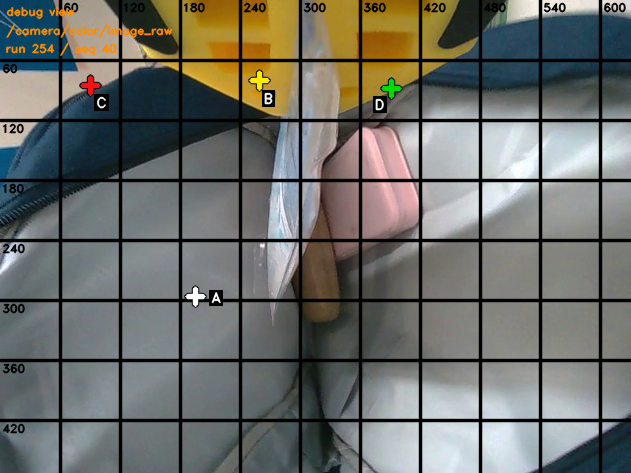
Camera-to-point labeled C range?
0.686 m
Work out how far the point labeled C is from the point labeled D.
0.776 m
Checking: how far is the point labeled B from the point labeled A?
0.210 m
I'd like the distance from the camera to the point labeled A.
0.259 m
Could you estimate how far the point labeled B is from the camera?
0.073 m
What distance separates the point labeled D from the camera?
0.077 m
